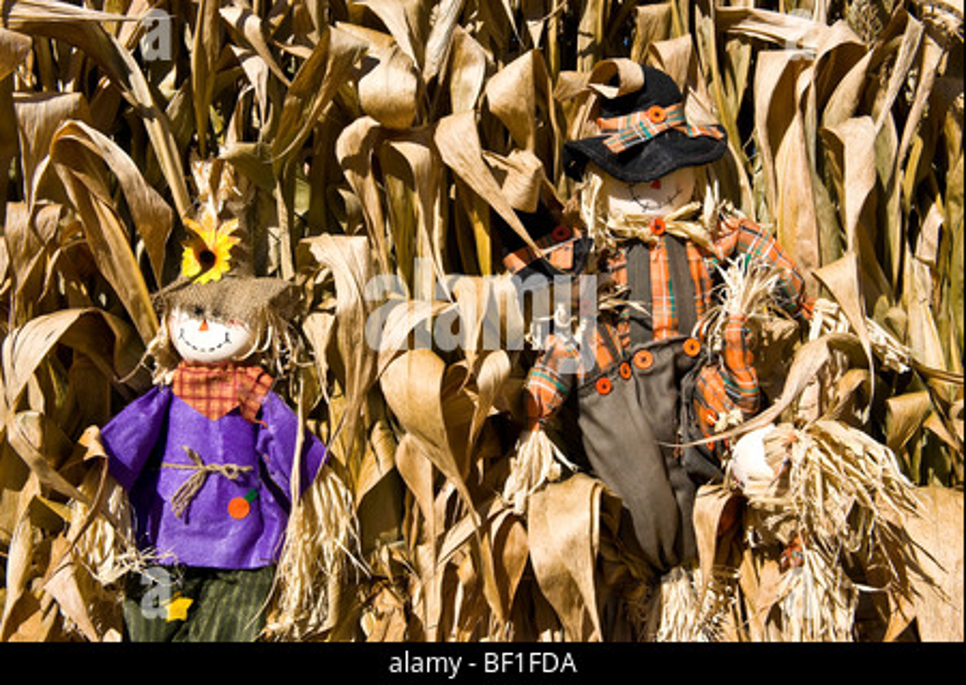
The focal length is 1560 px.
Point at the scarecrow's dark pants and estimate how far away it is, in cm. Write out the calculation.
Position in the image: (642, 449)
Endpoints: (632, 348), (660, 572)
Apparent size = √((660 - 632)² + (572 - 348)²) = 226 px
Real size ≈ 26.8 cm
Depth = focal length × real size / apparent size = 1560 × 26.8 / 226 = 185.0 cm
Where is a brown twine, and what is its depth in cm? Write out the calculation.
Position in the image: (198, 477)
Endpoints: (172, 497), (250, 467)
Apparent size = √((250 - 172)² + (497 - 467)²) = 84 px
Real size ≈ 10.0 cm
Depth = focal length × real size / apparent size = 1560 × 10.0 / 84 = 185.7 cm
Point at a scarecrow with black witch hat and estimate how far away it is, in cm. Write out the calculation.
Position in the image: (647, 314)
Endpoints: (651, 69), (651, 572)
Apparent size = 572 - 69 = 503 px
Real size ≈ 60.3 cm
Depth = focal length × real size / apparent size = 1560 × 60.3 / 503 = 187.0 cm
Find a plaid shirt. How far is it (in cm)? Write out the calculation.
Position in the image: (715, 376)
Endpoints: (527, 398), (797, 271)
Apparent size = √((797 - 527)² + (398 - 271)²) = 298 px
Real size ≈ 35.6 cm
Depth = focal length × real size / apparent size = 1560 × 35.6 / 298 = 186.4 cm
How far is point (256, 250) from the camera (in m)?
1.97
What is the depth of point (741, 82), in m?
1.99
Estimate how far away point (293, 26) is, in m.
1.96
